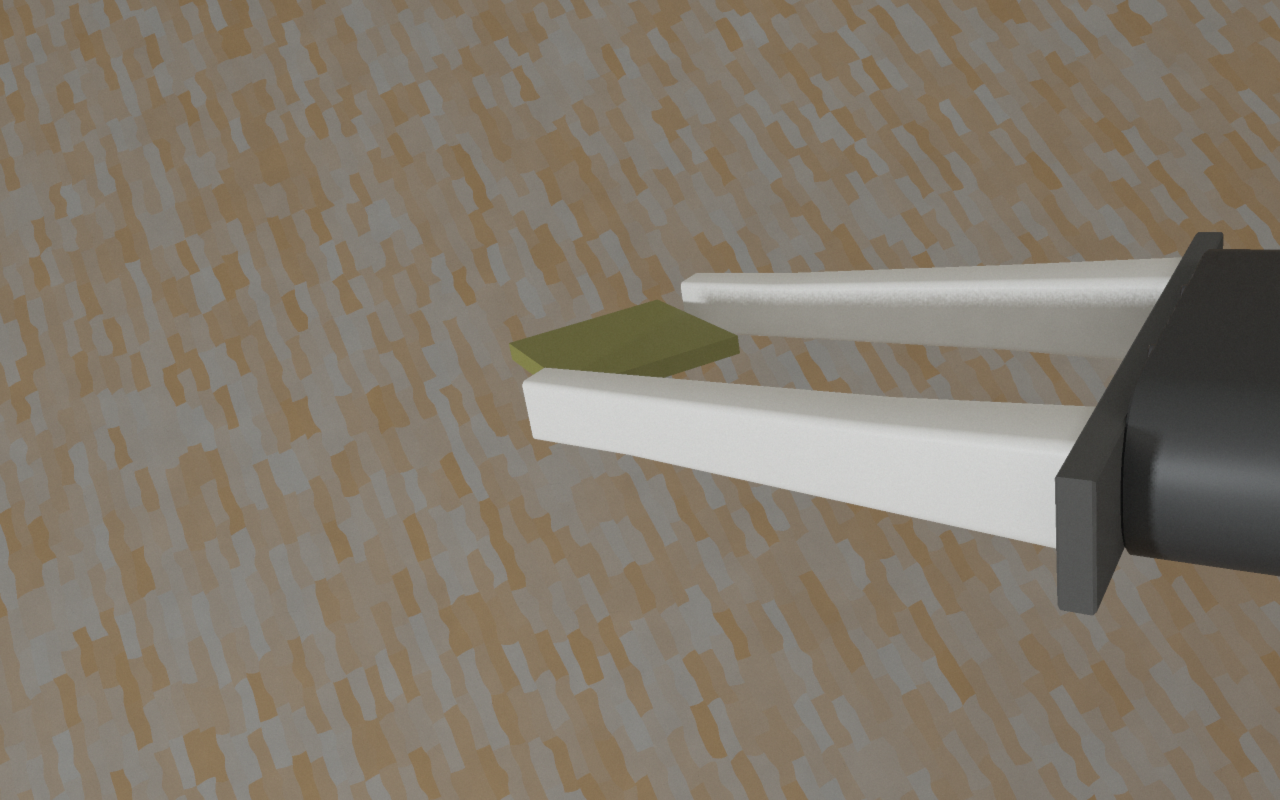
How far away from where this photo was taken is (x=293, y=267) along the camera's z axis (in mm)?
1539

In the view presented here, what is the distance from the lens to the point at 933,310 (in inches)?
11.05

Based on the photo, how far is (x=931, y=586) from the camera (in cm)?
129.5

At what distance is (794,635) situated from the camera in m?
1.291

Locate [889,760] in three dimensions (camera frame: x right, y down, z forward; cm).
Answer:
(27.0, 39.0, 123.1)

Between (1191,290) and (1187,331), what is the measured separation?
2.3 centimetres

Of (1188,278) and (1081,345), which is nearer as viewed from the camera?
(1188,278)

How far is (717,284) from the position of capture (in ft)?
1.016

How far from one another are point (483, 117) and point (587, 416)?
1.419m

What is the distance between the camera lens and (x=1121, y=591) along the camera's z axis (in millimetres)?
1272

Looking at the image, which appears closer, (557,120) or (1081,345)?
(1081,345)

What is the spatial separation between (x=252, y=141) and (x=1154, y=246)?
4.019ft

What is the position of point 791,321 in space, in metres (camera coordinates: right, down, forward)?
(0.040, -0.021, 0.301)

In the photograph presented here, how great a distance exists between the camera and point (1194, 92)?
1.495 m

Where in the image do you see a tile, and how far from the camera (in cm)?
(629, 343), 29.0 cm

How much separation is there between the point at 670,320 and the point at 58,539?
4.460 feet

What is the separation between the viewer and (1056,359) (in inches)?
54.31

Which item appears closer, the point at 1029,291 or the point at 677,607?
the point at 1029,291
